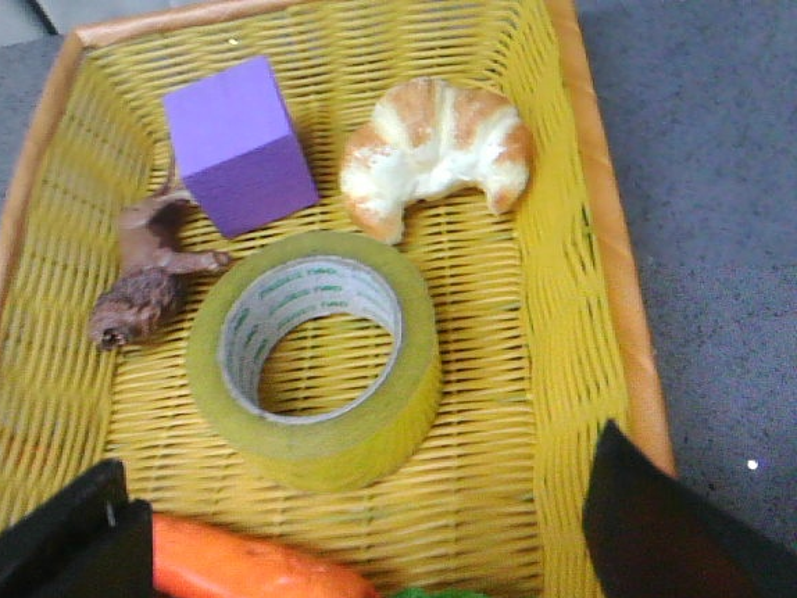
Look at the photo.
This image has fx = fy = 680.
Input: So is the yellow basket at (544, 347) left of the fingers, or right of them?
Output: Should be right.
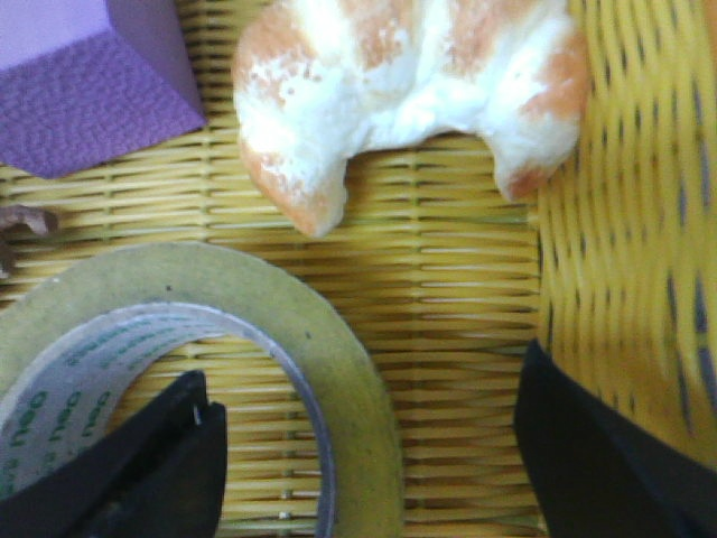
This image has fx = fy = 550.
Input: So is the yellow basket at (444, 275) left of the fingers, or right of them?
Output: Should be right.
